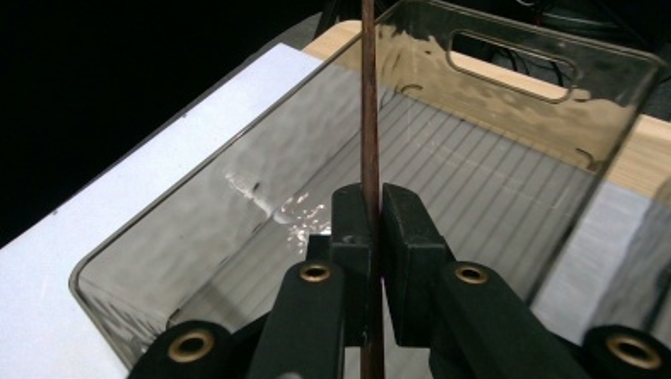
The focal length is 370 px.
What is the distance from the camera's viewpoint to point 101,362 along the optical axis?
21.0cm

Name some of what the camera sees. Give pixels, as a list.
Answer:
- chopstick (367, 101)

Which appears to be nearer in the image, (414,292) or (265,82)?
(414,292)

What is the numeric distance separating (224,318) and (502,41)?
0.237 m

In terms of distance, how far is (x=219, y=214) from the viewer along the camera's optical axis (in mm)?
213

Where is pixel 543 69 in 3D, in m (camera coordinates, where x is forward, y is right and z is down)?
(1.233, 0.697, -0.403)

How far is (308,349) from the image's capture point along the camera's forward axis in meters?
0.051

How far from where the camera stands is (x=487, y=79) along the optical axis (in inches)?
10.25

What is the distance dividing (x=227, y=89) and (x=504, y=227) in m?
0.258

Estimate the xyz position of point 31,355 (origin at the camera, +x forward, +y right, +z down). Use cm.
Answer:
(21.9, -18.0, 9.9)

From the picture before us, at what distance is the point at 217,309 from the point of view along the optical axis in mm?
219

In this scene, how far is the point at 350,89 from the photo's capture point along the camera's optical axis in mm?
252

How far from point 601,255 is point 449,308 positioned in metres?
0.191

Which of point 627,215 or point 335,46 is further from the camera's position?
point 335,46

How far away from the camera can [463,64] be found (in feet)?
0.886

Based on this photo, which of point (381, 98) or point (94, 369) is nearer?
point (94, 369)

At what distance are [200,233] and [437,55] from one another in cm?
20.5

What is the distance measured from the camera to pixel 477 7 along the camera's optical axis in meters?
1.115
